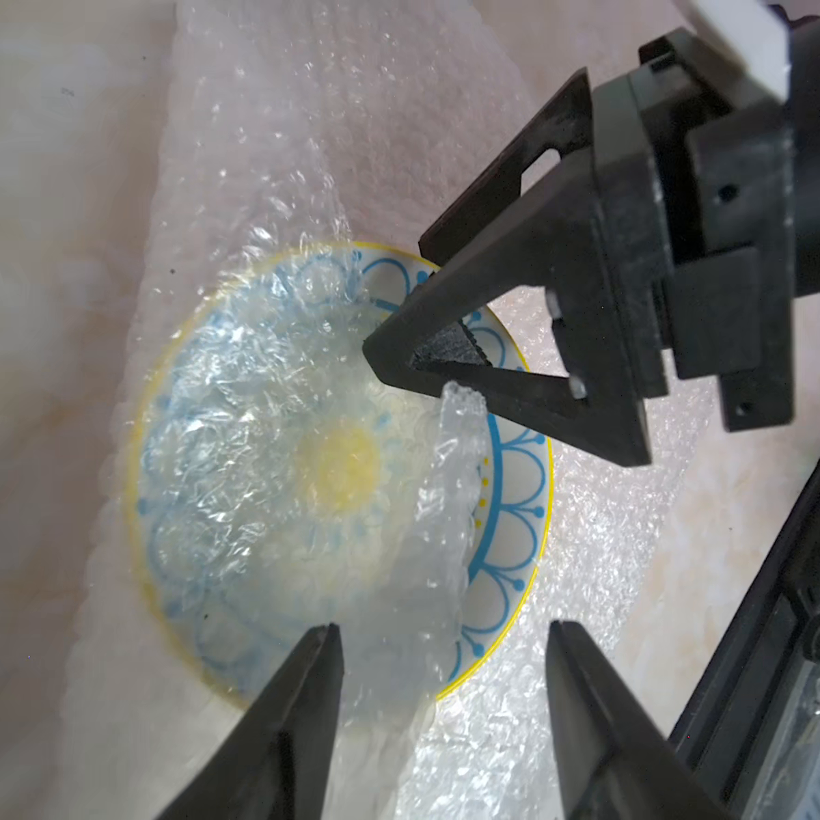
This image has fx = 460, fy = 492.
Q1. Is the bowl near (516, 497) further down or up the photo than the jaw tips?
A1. Up.

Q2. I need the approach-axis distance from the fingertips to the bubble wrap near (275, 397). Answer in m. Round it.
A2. Approx. 0.07 metres.

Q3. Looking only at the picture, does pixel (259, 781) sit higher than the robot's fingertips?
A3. Nope.

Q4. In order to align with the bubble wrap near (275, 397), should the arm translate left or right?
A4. Left.

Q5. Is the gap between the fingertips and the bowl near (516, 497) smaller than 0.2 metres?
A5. Yep.

